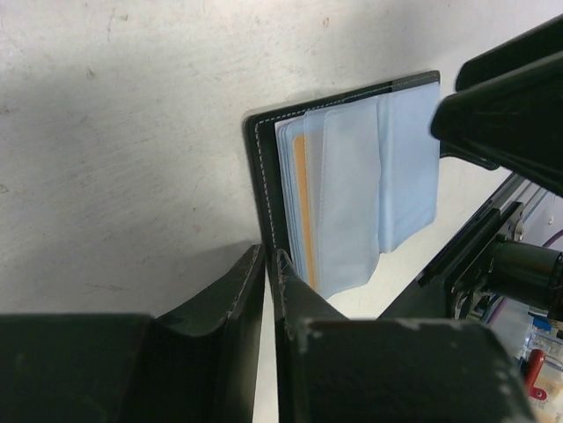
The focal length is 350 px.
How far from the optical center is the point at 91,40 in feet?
0.32

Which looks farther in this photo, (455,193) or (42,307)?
(455,193)

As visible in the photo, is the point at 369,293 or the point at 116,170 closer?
the point at 116,170

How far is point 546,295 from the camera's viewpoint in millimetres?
326

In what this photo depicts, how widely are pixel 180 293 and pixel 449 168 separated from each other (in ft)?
0.77

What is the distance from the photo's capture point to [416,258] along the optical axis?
0.888 ft

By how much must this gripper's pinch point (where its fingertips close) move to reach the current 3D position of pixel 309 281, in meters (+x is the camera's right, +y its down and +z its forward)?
(0.019, 0.015, 0.019)

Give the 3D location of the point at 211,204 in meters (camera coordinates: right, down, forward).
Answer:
(-0.027, -0.005, 0.136)

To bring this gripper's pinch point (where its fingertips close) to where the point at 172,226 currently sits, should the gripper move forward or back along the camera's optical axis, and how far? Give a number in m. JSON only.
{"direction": "back", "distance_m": 0.022}

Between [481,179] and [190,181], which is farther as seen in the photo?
[481,179]

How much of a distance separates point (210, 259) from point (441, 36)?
0.21 m

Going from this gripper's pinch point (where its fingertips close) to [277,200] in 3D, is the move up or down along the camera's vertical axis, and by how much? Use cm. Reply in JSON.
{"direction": "up", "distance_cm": 2.4}

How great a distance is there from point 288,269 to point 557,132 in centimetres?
8.7

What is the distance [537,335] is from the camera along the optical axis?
0.67 meters

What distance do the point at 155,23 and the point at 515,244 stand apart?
0.39 meters

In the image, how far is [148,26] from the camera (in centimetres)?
10.8

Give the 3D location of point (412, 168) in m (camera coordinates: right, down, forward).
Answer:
(0.082, -0.029, 0.212)

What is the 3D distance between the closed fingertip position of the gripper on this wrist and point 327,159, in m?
0.05

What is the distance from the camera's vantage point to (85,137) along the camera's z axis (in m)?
0.10

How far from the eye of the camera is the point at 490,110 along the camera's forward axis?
10.1 centimetres

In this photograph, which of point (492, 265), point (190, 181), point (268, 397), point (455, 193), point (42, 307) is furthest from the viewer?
point (492, 265)

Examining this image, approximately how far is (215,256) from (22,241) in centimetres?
6.6

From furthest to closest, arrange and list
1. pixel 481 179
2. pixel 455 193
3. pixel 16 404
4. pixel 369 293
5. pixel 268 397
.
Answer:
pixel 481 179
pixel 455 193
pixel 369 293
pixel 268 397
pixel 16 404

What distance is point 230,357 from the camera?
0.07 m

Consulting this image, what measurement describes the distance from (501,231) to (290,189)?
33.5 cm

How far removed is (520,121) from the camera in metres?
0.10

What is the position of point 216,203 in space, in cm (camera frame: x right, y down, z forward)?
(-2.5, -0.5, 13.8)
